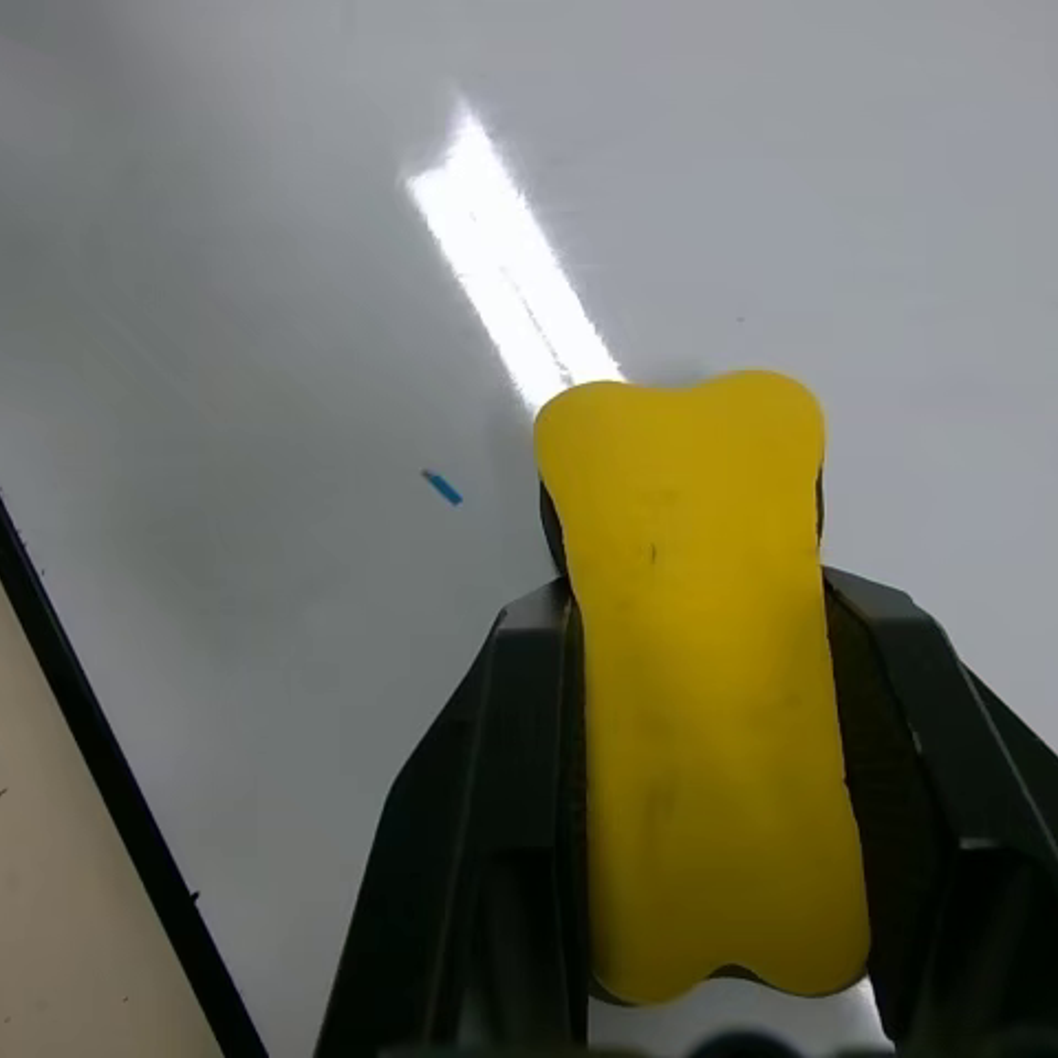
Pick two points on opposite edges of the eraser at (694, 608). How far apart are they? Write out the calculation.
Real span ~ 5.8 cm
Edge pixels: (675, 388), (727, 968)
Span in pixels = sqrt((727 - 675)**2 + (968 - 388)**2) = 582 px
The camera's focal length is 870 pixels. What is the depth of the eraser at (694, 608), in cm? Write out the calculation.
Distance from the camera = focal length * real span / span in pixels = 870 * 5.8 / 582 = 8.7 cm
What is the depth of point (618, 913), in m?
0.08
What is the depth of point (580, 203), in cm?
13.5
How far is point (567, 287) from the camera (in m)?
0.13
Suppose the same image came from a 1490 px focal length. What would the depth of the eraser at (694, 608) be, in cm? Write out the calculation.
Distance from the camera = focal length * real span / span in pixels = 1490 * 5.8 / 582 = 14.8 cm
